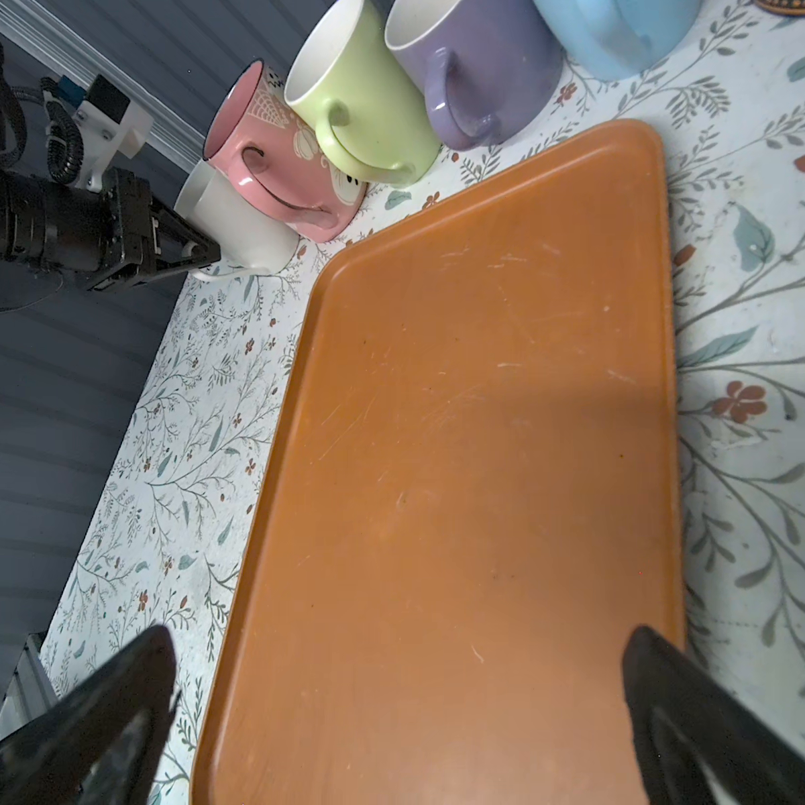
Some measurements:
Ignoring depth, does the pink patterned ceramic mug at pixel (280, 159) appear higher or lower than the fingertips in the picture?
Higher

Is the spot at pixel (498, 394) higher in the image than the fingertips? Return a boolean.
True

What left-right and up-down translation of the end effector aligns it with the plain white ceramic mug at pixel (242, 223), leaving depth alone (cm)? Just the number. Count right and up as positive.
[-14.0, 3.0]

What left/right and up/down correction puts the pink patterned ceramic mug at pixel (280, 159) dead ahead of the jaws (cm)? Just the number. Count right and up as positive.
[-8.8, 8.1]

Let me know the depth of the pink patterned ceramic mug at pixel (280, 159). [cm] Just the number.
35.3

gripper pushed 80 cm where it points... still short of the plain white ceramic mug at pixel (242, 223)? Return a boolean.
False

